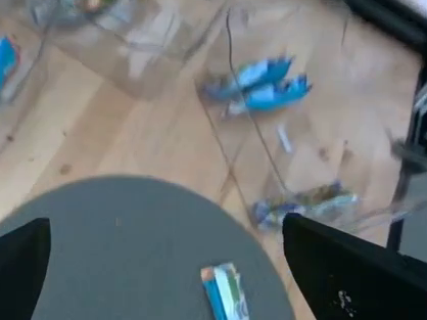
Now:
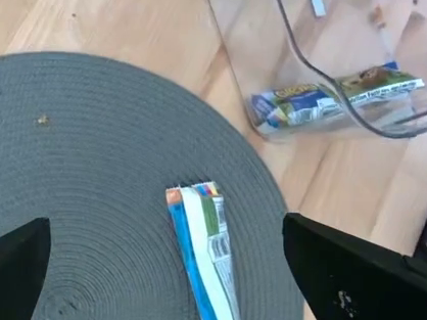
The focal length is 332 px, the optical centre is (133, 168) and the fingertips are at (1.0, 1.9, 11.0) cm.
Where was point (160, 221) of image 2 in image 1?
[199, 295]
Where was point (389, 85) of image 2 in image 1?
[337, 198]
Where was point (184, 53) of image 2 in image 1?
[207, 176]
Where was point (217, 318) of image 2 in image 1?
out of view
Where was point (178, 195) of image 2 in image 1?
[210, 272]
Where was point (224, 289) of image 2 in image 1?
out of view
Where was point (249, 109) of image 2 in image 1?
[252, 214]
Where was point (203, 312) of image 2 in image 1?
out of view
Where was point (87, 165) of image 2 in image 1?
[147, 251]
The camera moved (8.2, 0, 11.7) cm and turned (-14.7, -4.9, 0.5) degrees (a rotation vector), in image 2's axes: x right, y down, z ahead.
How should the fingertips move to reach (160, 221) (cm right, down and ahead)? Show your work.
In image 1: (199, 295)
Lens distortion: small
Corrected for the turn = (199, 295) rotated by (14.7, 4.9, -0.5) degrees = (225, 205)
Shift in x = 225 − 160 = 65 px
Pixels from centre = 225 − 133 = 92 px
Depth = (focal length × move right − pixels from centre × move ahead) ÷ shift = (332 × 8.2 − 92 × 11.7) ÷ 65 = (2722.4 − 1076.4) ÷ 65 = 1646 ÷ 65 = 25.3 cm
Right of the camera = (x − centre x) × depth ÷ focal length = (160 − 133) × 25.3 ÷ 332 = 2.1 cm
Down from the camera = (y − centre y) × depth ÷ focal length = (221 − 168) × 25.3 ÷ 332 = 4.0 cm
From the fingertips = (right, down, depth) − fingertips = (2.1, 4.0, 25.3) − (1.0, 1.9, 11.0) = (1.1, 2.1, 14.3) cm
If I closed now, would that point be between the fingertips? no
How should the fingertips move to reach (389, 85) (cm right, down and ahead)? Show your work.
In image 1: (337, 198)
Lens distortion: small, but the point shifts too little to triangulate reliably
Estimated depth ≈ 25.6 cm
Right of the camera ≈ 20.1 cm
Down from the camera ≈ -6.5 cm
From the fingertips = (right, down, depth) − fingertips = (20.1, -6.5, 25.6) − (1.0, 1.9, 11.0) = (19.1, -8.4, 14.6) cm
If I closed now, would that point be between the fingertips? no
